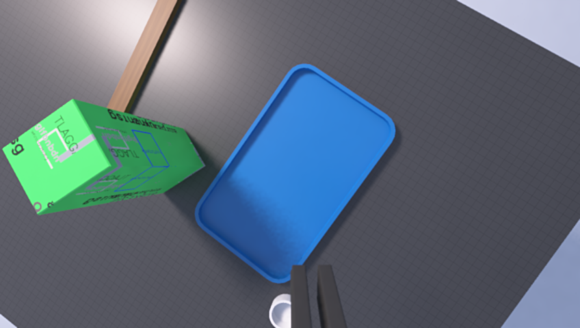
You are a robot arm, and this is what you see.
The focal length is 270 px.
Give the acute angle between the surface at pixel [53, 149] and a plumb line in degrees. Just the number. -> 90
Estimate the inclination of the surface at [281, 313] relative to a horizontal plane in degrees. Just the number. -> 0
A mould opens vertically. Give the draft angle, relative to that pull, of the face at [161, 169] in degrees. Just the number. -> 0
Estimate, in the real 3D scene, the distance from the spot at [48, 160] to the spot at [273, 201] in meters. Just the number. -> 0.209
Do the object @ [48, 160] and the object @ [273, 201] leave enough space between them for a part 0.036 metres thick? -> no
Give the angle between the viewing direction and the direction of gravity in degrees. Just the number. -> 6
